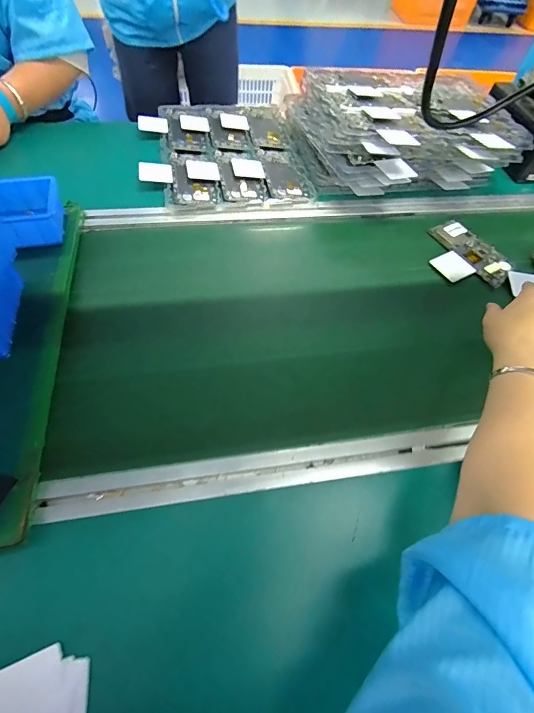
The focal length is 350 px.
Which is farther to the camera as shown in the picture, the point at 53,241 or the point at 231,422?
the point at 53,241

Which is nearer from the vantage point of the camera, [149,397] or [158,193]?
[149,397]

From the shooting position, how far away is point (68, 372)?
432 mm

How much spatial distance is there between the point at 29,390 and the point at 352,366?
1.340ft

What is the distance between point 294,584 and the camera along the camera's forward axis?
35.2 centimetres

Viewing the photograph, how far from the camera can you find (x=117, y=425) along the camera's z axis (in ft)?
1.342

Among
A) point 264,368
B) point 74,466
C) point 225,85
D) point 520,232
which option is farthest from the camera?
point 225,85

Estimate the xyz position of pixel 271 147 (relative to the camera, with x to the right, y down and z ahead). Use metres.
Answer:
(0.009, -0.437, 0.726)

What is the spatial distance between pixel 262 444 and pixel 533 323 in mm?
360

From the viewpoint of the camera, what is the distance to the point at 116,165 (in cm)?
82.1

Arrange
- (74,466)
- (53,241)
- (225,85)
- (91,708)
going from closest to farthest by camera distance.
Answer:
1. (91,708)
2. (74,466)
3. (53,241)
4. (225,85)

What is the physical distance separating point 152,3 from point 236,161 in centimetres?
55.1

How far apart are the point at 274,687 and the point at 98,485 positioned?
0.830 ft

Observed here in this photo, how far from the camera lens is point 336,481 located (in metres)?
0.401

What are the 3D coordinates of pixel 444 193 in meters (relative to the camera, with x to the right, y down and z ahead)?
(0.343, -0.314, 0.671)

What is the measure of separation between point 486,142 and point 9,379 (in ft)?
2.676

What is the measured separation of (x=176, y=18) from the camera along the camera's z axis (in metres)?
0.880

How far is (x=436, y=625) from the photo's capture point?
207 millimetres

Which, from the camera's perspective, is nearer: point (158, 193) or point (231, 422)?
point (231, 422)

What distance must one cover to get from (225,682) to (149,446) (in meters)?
0.232

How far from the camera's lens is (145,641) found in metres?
0.317

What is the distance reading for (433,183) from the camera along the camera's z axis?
67.2cm

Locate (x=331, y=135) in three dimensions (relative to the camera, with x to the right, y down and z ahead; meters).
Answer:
(0.112, -0.386, 0.608)
